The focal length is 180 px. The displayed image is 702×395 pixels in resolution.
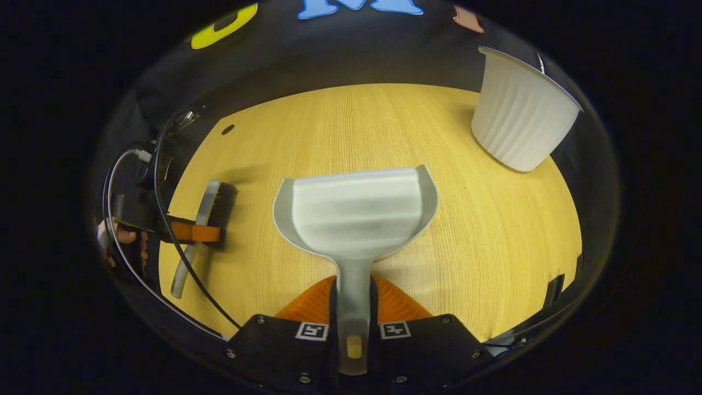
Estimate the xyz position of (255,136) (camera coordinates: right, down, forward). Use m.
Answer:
(-0.195, -0.190, 0.318)

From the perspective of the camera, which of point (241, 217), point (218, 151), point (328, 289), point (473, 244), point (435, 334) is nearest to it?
point (435, 334)

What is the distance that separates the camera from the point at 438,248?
17.7 centimetres

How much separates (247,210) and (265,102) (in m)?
0.419

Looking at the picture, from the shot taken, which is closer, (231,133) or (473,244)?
(473,244)

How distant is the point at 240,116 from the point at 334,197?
478 mm

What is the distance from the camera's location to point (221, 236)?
22.6 cm

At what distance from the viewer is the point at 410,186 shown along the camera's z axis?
188 millimetres

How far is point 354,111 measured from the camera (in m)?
0.301

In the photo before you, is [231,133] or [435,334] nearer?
[435,334]

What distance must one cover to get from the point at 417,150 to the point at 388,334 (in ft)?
0.848

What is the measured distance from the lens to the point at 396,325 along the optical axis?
0.071 meters

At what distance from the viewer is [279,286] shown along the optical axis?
185 mm

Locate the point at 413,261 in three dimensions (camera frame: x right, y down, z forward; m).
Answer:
(0.070, 0.056, 0.175)

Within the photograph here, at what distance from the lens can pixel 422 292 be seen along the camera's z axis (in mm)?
159

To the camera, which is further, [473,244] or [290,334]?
[473,244]

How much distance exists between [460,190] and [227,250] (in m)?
0.334

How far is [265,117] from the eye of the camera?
350 mm

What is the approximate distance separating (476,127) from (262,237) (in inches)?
15.09

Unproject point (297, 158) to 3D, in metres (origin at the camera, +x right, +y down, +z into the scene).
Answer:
(-0.077, -0.099, 0.263)

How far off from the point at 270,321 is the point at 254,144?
1.160 feet

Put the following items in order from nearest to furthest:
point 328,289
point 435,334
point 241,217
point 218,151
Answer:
point 435,334
point 328,289
point 241,217
point 218,151

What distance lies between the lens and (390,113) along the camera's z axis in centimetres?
28.5
